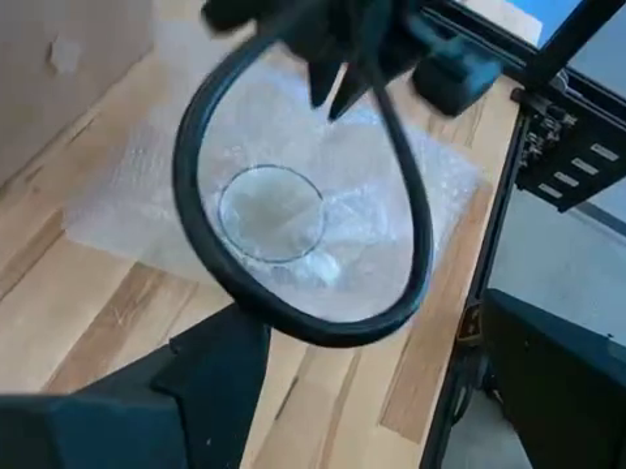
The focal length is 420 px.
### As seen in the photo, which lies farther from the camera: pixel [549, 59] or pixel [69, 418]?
Pixel [549, 59].

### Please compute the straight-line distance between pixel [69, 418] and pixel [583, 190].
84.0 centimetres.

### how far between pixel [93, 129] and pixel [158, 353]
44.5 centimetres.

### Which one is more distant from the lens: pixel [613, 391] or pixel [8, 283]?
Pixel [8, 283].

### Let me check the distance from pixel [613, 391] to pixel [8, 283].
43.5 centimetres.

